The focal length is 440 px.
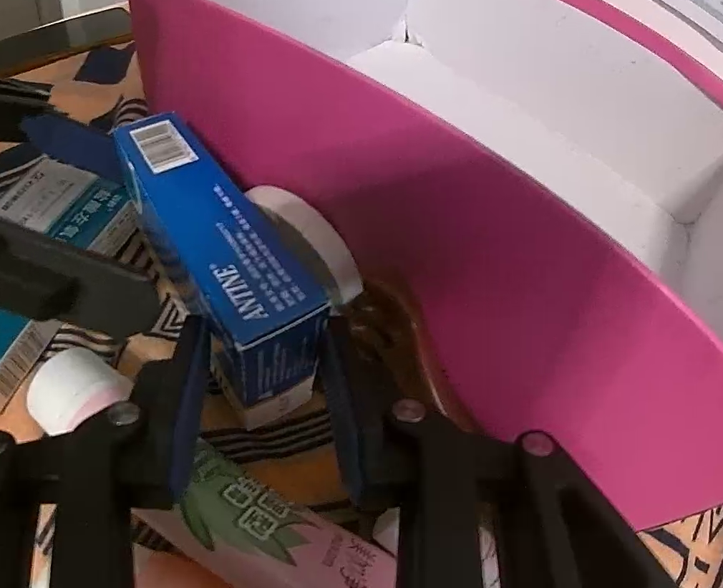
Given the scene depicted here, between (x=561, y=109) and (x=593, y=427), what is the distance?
0.830ft

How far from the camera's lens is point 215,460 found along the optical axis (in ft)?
0.371

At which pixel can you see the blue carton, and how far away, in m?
[223,256], 0.111 m

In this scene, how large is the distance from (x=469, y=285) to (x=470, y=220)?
1.9cm

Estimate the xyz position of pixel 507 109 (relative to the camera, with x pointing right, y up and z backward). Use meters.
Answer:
(0.114, 0.129, -0.295)

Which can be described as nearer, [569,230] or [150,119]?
[569,230]

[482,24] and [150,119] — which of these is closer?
[150,119]

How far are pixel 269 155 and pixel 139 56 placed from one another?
0.102 metres

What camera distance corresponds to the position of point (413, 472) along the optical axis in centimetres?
7.7

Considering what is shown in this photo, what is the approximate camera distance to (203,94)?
0.145 metres

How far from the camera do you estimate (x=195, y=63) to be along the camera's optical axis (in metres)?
0.135

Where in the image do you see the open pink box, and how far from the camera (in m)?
[495,271], 0.101 m

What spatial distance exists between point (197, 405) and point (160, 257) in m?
0.073

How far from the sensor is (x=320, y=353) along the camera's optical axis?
119 mm

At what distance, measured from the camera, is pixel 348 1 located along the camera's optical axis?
25.6 centimetres

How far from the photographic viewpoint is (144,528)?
0.380ft

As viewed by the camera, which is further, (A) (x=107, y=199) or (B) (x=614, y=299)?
(A) (x=107, y=199)

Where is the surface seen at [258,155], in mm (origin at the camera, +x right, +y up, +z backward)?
(-35, 47, -143)

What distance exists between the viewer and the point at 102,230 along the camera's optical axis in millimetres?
153
